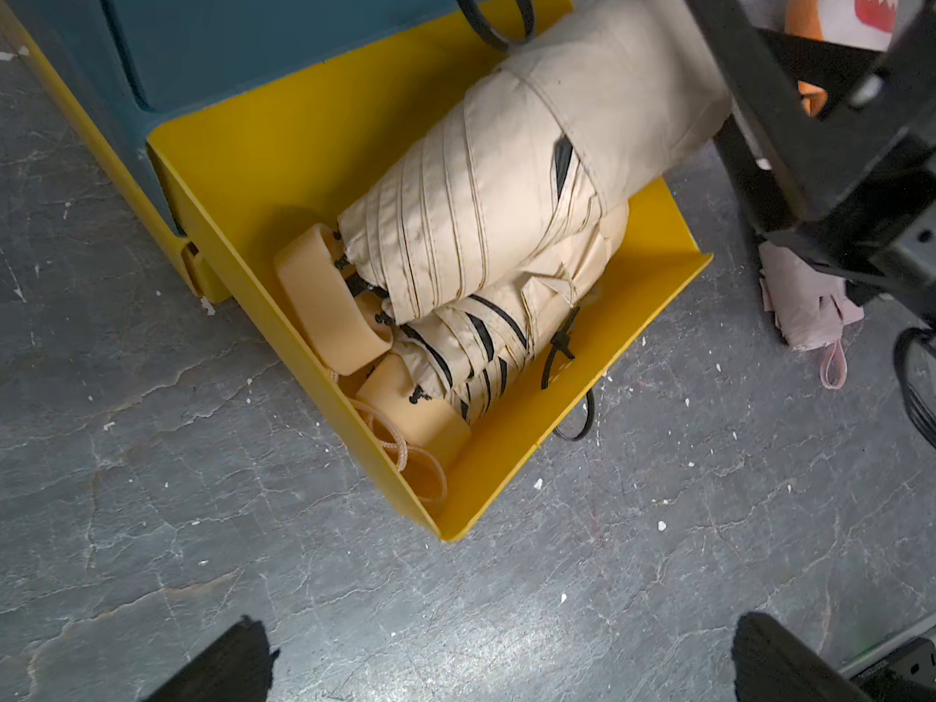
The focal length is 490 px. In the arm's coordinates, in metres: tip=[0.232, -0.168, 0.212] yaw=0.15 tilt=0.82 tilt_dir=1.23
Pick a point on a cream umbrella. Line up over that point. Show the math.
Cream umbrella: at (487, 210)
Where the gripper would land: (340, 553)
Error right in the image ≈ 0.017 m
Error up in the image ≈ 0.117 m
Image right, in the arm's axes = (cos(yaw), sin(yaw)) = (cos(0.15), sin(0.15)) = (0.989, 0.149)
Image up, in the arm's axes = (-sin(yaw), cos(yaw)) = (-0.149, 0.989)
Move = error right × image right + error up × image up = 0.017 × (0.989, 0.149) + 0.117 × (-0.149, 0.989) = (-0.001, 0.118) m
New position = tip + move = (0.232, -0.168) + (-0.001, 0.118) = (0.231, -0.050) m
Length of the move = √((-0.001)² + 0.118²) = 0.118 m
Lined up before the move (within 0.02 m)? 0.118 ≥ 0.02, so no
